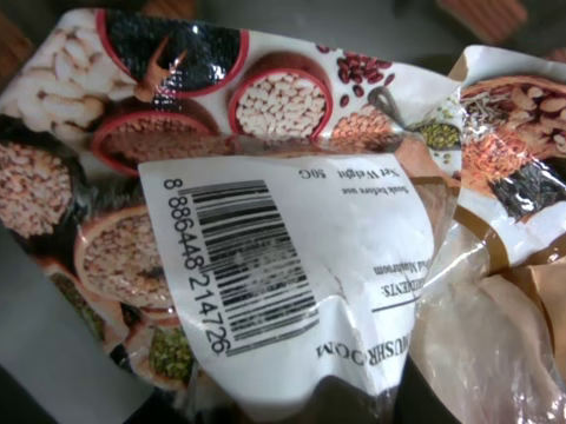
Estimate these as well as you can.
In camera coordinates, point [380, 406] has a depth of 61 mm.
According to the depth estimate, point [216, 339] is 65 mm from the camera.
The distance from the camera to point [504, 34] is 153 mm.
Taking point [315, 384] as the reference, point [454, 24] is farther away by 86 mm.
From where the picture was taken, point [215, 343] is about 64 mm away.
